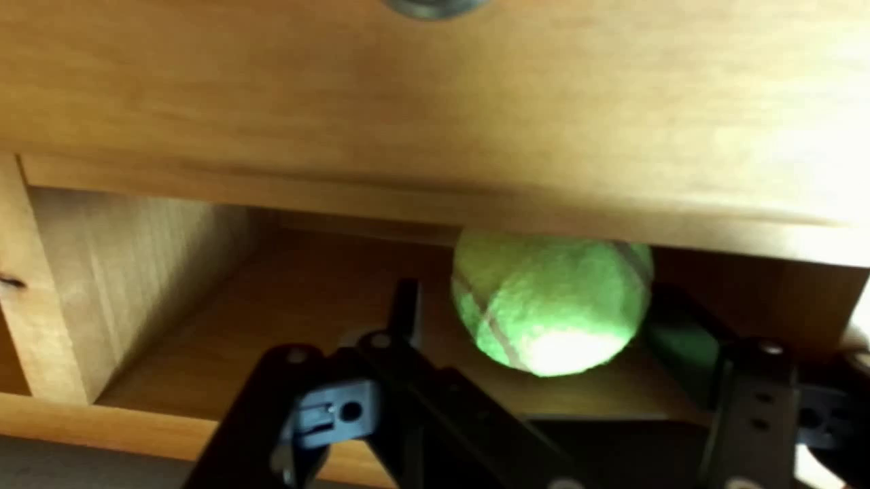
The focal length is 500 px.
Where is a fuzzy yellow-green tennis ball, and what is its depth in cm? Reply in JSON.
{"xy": [554, 299], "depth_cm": 14.7}
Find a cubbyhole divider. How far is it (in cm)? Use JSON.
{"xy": [62, 305], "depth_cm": 13.4}
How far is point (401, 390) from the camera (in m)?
0.096
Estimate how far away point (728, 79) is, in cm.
8.8
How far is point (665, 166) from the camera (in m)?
0.098
